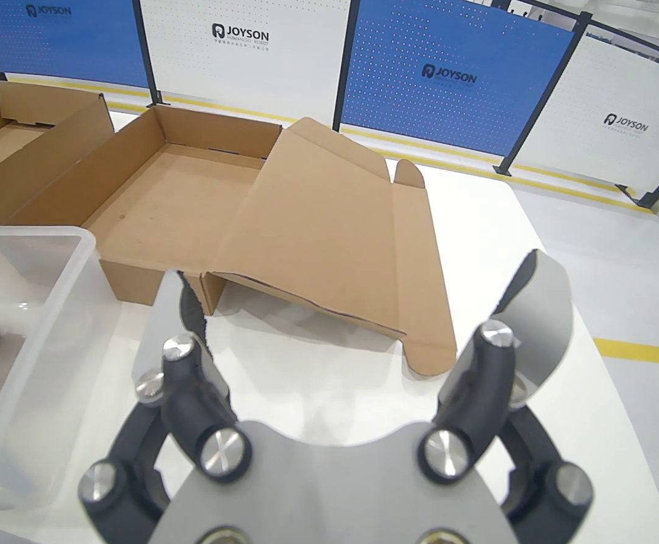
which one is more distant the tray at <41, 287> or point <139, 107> point <139, 107>
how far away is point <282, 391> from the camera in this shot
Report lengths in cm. 27.2
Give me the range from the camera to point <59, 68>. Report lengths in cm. 216.3
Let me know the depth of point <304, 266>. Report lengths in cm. 29.8
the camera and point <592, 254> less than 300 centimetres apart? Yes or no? Yes
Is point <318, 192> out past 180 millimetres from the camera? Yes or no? Yes
